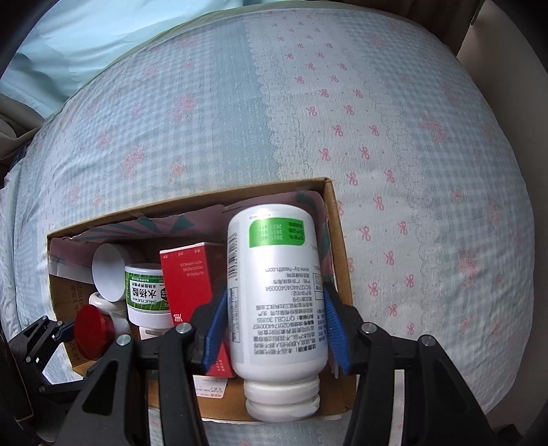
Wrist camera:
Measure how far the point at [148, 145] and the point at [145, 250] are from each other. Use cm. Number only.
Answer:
14.5
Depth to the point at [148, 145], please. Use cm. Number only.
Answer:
23.7
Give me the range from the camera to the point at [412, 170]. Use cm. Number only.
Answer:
20.6
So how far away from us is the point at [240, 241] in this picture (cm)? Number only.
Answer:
9.5
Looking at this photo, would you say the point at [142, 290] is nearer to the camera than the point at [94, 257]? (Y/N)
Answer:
Y
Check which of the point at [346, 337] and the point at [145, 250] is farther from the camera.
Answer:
point at [145, 250]
